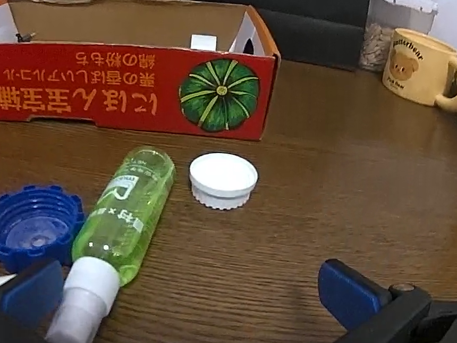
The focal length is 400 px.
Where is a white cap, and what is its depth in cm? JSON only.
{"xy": [223, 181], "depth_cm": 23.6}
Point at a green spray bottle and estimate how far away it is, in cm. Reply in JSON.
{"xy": [124, 216], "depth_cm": 18.1}
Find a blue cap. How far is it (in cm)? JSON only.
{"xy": [31, 226], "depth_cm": 19.4}
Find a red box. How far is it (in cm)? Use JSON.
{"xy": [84, 96], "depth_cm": 29.6}
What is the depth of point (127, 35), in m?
0.493
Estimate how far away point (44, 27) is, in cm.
48.7
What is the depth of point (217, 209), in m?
0.239
